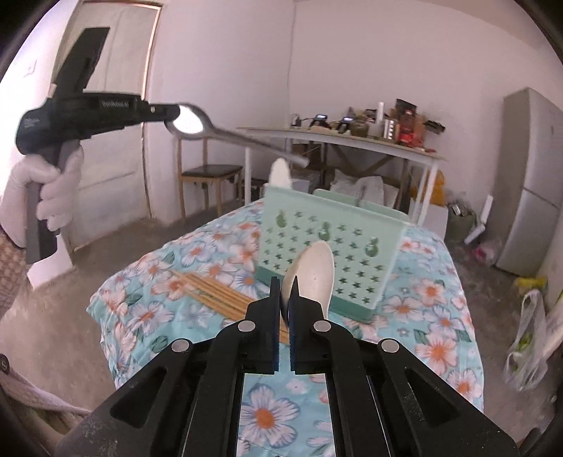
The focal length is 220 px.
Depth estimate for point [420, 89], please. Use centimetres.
148.5 cm
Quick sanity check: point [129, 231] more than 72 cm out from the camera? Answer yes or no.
yes
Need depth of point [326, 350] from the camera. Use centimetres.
6.9 cm
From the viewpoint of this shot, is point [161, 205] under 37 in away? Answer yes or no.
no
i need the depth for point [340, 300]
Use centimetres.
27.8 cm
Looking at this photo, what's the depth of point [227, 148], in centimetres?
182.9 cm
